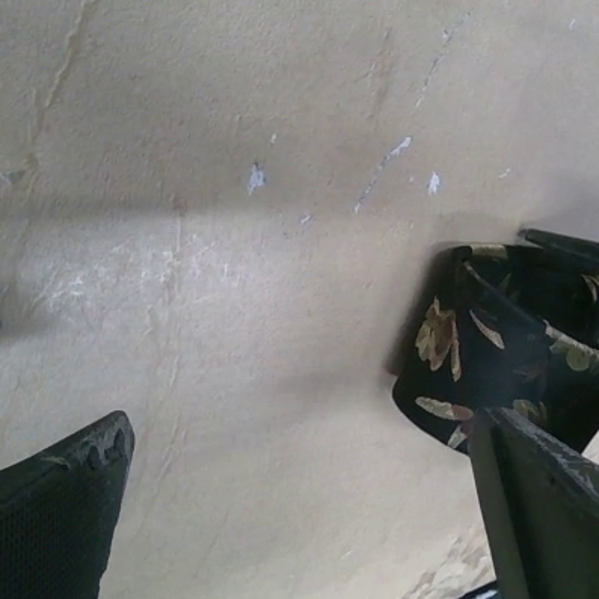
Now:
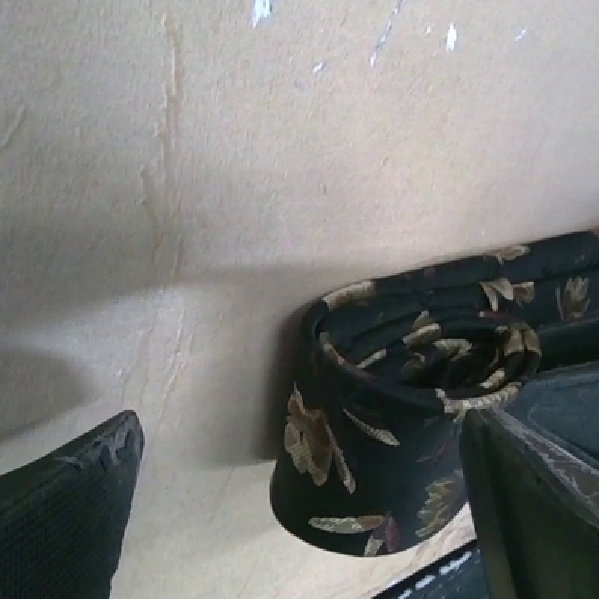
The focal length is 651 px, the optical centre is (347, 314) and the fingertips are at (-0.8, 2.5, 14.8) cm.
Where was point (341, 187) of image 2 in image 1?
[325, 310]
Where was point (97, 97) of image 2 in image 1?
[115, 259]
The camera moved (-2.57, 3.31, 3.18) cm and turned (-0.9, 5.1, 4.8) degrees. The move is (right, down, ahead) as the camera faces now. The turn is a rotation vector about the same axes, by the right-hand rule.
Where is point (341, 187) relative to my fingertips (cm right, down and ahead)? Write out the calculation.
In image 1: (325, 310)
Lens distortion: small
Corrected for the turn = (325, 310) rotated by (0.9, -5.1, -4.8) degrees = (266, 304)
Parallax in y = 304 - 187 = 117 px
Pixels from centre = 304 - 314 = -10 px
Depth = (focal length · move down - pixels from centre · move ahead) / parallax = (651 · 3.31 - (-10) · 3.18) / 117 = (2154.81 - (-31.8)) / 117 = 2186.61 / 117 = 18.7 cm
Right of the camera = (x - centre x) · depth / focal length = (341 - 347) · 18.7 / 651 = -0.2 cm
Down from the camera = (y - centre y) · depth / focal length = (187 - 314) · 18.7 / 651 = -3.6 cm
From the fingertips = (right, down, depth) - fingertips = (-0.2, -3.6, 18.7) - (-0.8, 2.5, 14.8) = (0.6, -6.1, 3.9) cm
Would the fingertips close on that exact spot? no
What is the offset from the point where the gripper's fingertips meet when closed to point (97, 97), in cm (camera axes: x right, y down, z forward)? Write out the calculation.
In image 1: (115, 259)
Lens distortion: small
Corrected for the turn = (115, 259) rotated by (0.9, -5.1, -4.8) degrees = (43, 269)
Parallax in y = 269 - 97 = 172 px
Pixels from centre = 269 - 314 = -45 px
Depth = (focal length · move down - pixels from centre · move ahead) / parallax = (651 · 3.31 - (-45) · 3.18) / 172 = (2154.81 - (-143.1)) / 172 = 2297.91 / 172 = 13.4 cm
Right of the camera = (x - centre x) · depth / focal length = (97 - 347) · 13.4 / 651 = -5.1 cm
Down from the camera = (y - centre y) · depth / focal length = (97 - 314) · 13.4 / 651 = -4.5 cm
From the fingertips = (right, down, depth) - fingertips = (-5.1, -4.5, 13.4) - (-0.8, 2.5, 14.8) = (-4.3, -7.0, -1.4) cm
Would the fingertips close on that exact spot? no
